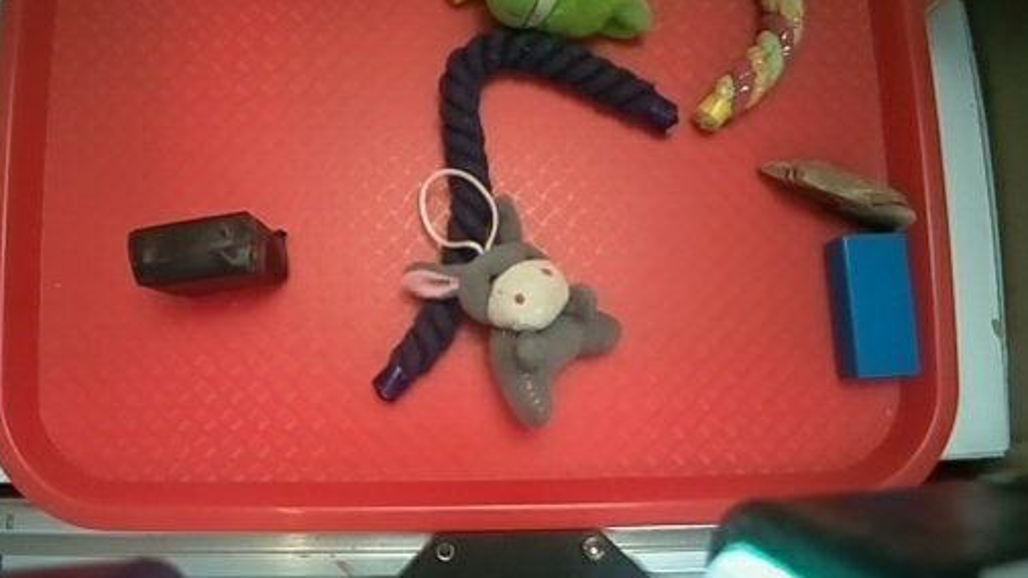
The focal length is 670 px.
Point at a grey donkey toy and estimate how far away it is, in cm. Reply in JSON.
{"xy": [532, 316], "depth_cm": 26.1}
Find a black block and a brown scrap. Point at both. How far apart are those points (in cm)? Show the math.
Black block: at (210, 255), depth ≈ 24.6 cm
Brown scrap: at (837, 194), depth ≈ 28.1 cm
Gap in the image plane ≈ 25.5 cm
Depth gap = 28.1 - 24.6 = 3.5 cm
Total distance = √(gap in the image plane² + depth gap²) = √(25.5² + 3.5²) = 25.7 cm
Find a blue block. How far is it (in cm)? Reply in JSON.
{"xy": [872, 302], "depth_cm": 27.9}
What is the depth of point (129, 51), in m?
0.291
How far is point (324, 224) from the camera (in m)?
0.288
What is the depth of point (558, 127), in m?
0.291
